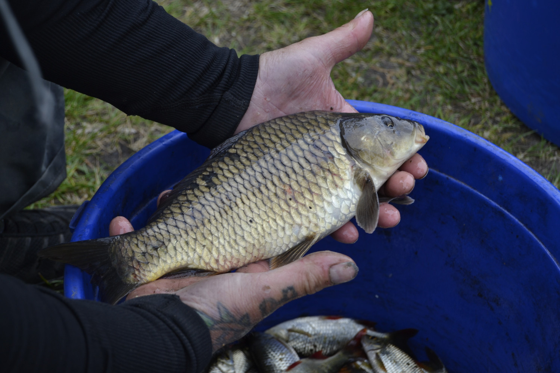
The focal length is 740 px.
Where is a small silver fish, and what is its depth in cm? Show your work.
Location: (317, 334)
Edges: (265, 331), (372, 327)
Size in the image = sqrt((372 - 265)^2 + (331 - 327)^2) = 107 px
Actual size: about 11.0 cm
Distance = focal length * actual size / size in the image = 740 * 11.0 / 107 = 76.1 cm
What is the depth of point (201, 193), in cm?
59.3
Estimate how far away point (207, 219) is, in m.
0.584
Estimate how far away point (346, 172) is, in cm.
60.8
